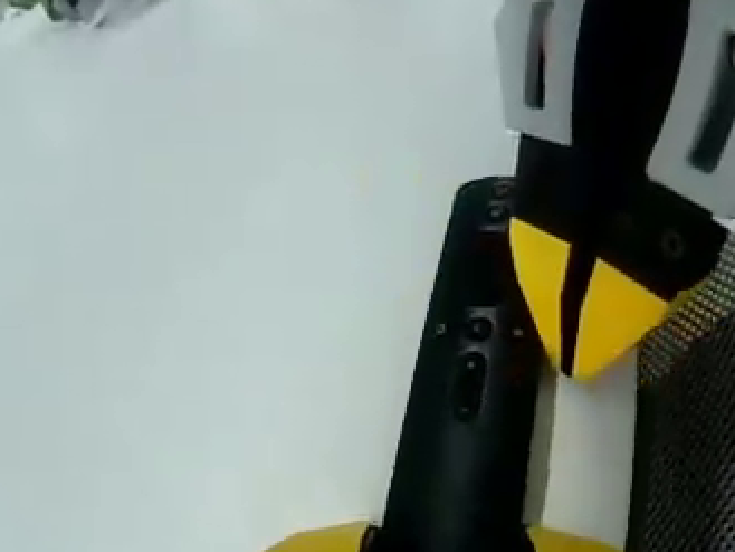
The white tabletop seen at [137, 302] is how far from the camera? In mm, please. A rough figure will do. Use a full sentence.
In camera coordinates, the white tabletop seen at [137, 302] has a depth of 188 mm.
